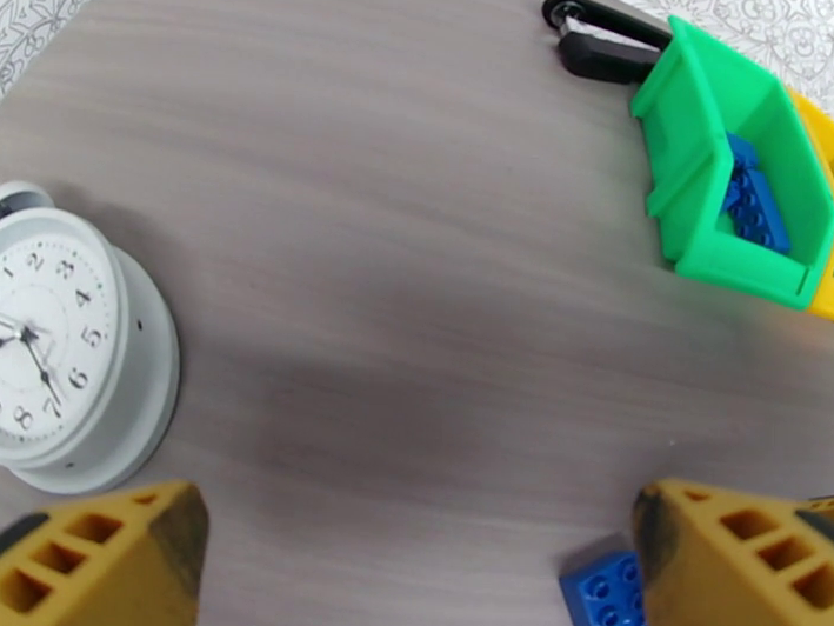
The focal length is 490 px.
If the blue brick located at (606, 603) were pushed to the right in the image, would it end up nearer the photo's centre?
no
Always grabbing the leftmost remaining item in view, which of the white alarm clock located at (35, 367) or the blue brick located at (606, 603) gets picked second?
the blue brick
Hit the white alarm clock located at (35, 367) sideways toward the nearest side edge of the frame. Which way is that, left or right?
left
